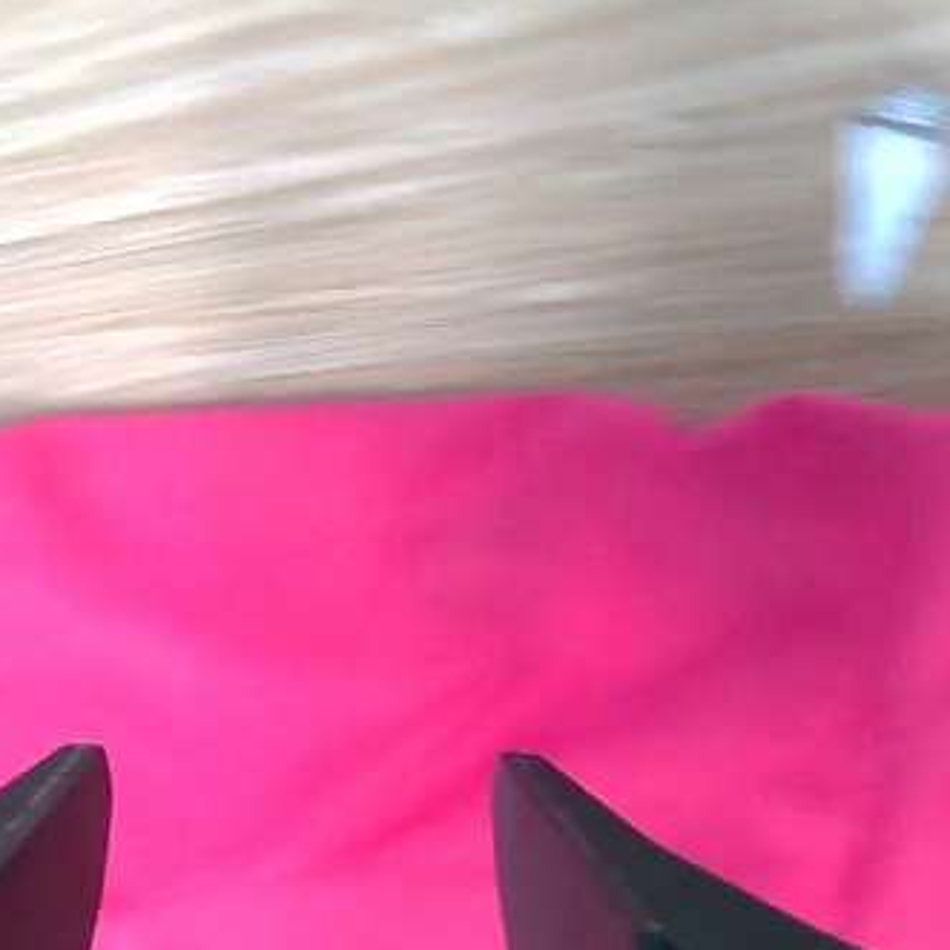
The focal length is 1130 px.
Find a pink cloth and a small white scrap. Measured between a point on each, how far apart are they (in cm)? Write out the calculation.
Pink cloth: pixel (888, 661), depth ~ 16.8 cm
Small white scrap: pixel (899, 144), depth ~ 15.6 cm
Gap across the image ~ 7.3 cm
Depth gap = 16.8 - 15.6 = 1.2 cm
Straight-line distance = sqrt(gap across the image**2 + depth gap**2) = sqrt(7.3**2 + 1.2**2) = 7.4 cm
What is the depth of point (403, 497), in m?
0.202
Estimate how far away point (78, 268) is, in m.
0.232
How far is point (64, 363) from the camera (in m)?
0.240
